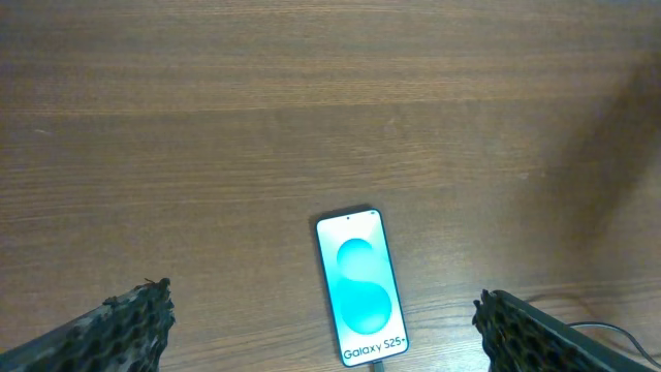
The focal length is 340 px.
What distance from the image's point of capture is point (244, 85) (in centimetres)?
38.5

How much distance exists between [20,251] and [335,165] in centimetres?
32.7

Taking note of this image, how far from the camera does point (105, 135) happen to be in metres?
0.353

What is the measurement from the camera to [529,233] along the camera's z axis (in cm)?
41.3

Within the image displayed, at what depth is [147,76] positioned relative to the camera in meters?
0.369

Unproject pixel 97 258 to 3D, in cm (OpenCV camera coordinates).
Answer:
(-23.5, 7.3, 33.4)

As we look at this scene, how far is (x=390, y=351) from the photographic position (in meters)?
0.357

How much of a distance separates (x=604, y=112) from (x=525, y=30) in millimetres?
158

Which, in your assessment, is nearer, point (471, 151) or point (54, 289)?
point (54, 289)

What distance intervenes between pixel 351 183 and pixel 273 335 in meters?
0.184

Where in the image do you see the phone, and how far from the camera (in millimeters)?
[362,287], 363 millimeters

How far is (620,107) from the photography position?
465mm

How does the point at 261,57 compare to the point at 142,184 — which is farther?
the point at 261,57

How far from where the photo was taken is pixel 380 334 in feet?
1.174

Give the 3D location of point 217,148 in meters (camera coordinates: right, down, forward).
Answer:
(-0.125, -0.042, 0.370)

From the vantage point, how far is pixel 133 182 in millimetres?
351

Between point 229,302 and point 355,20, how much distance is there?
0.364 meters

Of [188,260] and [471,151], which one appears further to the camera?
[471,151]
